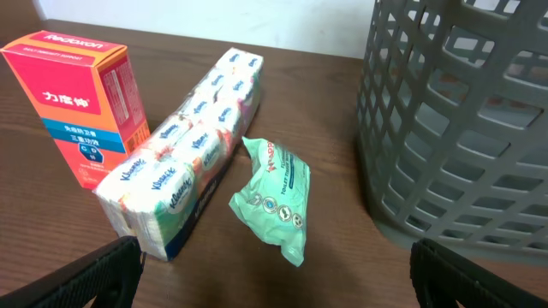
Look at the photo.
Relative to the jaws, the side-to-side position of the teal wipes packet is 5 mm to the left.
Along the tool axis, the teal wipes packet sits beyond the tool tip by 116 mm.
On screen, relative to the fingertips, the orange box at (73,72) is higher.
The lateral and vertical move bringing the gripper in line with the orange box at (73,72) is 137 mm to the left and 40 mm up.
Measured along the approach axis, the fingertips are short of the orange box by 120 mm.
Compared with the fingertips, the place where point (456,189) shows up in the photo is higher.
